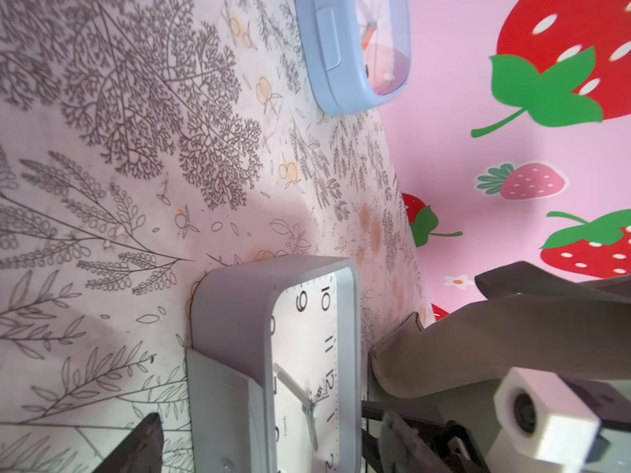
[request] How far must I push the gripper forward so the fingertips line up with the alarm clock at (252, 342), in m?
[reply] Roughly 0.017 m ahead of the tips.
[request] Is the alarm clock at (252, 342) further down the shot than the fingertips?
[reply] No.
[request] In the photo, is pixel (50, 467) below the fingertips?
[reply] Yes.
